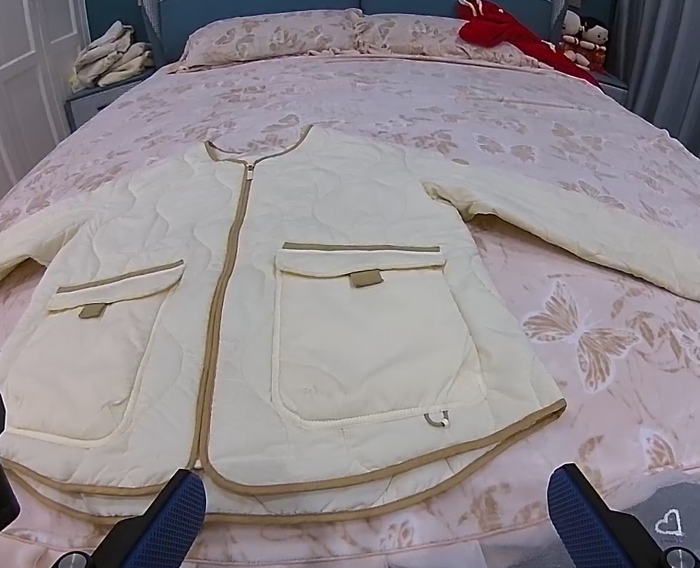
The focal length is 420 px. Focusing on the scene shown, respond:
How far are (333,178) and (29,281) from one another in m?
0.43

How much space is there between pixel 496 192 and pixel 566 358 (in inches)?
11.03

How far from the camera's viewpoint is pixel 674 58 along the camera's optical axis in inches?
50.74

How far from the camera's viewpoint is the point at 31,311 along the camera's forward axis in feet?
1.16

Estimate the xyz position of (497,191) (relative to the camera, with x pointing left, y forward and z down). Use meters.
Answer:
(-0.198, 0.549, -0.132)

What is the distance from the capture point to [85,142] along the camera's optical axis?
33.95 inches

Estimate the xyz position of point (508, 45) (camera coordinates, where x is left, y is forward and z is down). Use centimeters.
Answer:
(-61.3, 145.9, -100.7)

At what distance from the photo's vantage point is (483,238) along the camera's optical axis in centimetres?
47.8

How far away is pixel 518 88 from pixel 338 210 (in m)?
1.01

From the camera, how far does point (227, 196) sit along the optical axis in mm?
519

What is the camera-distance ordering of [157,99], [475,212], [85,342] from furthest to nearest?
[157,99] > [475,212] > [85,342]

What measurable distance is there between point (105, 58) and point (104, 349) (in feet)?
6.43

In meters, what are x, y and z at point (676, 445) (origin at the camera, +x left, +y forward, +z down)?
(-0.276, 0.261, 0.125)

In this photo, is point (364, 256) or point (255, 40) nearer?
point (364, 256)

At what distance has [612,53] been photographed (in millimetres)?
1789

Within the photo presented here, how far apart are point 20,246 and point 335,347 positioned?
0.49 m

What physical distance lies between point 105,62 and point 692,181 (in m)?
2.27

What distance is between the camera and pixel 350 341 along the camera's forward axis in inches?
13.20

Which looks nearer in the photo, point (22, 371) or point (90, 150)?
point (22, 371)

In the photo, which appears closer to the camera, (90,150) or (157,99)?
(90,150)

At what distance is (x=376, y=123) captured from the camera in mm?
792

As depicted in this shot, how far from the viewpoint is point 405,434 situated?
27.5 centimetres

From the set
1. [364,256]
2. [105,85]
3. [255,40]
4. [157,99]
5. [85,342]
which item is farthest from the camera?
[105,85]
